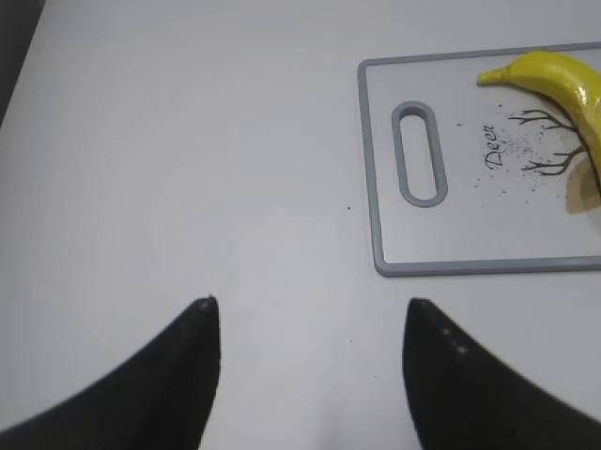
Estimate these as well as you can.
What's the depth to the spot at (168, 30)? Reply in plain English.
Estimated at 513 mm.
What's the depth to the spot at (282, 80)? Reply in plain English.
Estimated at 469 mm.
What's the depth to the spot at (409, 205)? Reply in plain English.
Estimated at 392 mm.
